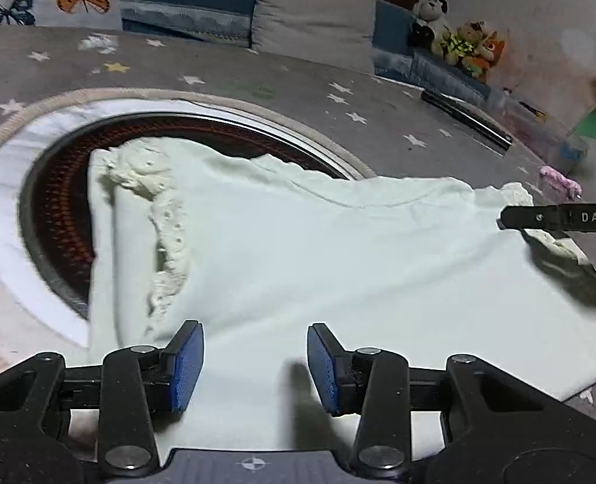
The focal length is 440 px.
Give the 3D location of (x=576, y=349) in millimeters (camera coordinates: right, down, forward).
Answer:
(191, 74, 244)

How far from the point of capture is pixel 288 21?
5.458 feet

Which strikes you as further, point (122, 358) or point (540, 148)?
point (540, 148)

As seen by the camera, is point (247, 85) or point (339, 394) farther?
point (247, 85)

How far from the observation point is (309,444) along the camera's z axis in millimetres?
142

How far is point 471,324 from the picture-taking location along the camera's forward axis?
8.85 inches

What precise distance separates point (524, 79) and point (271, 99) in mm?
1780

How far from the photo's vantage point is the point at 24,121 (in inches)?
9.92

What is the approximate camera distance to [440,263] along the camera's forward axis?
10.66 inches

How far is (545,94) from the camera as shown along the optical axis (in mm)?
1613

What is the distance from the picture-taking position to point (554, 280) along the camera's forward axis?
0.292m

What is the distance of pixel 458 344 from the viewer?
207 mm

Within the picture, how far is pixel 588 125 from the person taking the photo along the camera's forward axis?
130.7cm

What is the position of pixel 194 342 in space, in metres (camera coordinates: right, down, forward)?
(-0.031, 0.031, 0.128)

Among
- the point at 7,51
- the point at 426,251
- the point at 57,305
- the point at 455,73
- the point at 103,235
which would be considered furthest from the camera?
the point at 455,73

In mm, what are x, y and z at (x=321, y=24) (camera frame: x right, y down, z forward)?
(119, -945, 1723)

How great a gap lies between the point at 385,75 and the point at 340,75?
1633 millimetres

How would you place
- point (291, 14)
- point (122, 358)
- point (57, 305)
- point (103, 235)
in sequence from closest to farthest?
point (122, 358), point (57, 305), point (103, 235), point (291, 14)

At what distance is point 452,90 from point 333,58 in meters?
0.585

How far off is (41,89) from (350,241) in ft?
0.886

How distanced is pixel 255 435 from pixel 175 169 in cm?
14.8

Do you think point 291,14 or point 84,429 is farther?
point 291,14

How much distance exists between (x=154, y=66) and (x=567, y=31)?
1859mm
